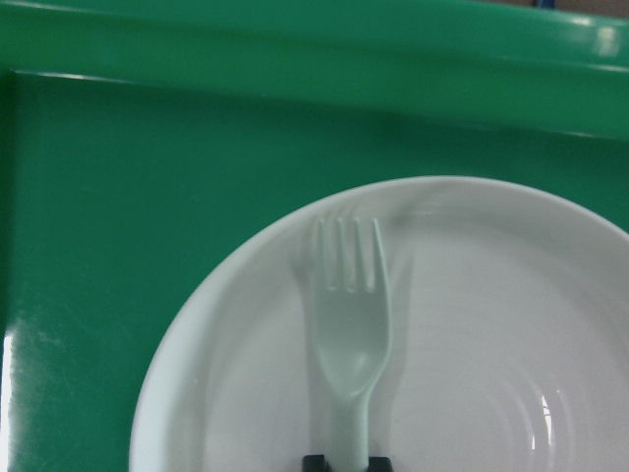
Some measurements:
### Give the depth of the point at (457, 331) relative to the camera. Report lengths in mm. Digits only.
151

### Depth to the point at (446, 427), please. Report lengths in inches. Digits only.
6.0

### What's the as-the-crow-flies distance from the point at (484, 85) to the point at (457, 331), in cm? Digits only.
7.7

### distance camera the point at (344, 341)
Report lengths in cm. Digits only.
14.9

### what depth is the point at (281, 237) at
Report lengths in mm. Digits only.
146

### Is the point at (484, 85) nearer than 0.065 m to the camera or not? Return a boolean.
False

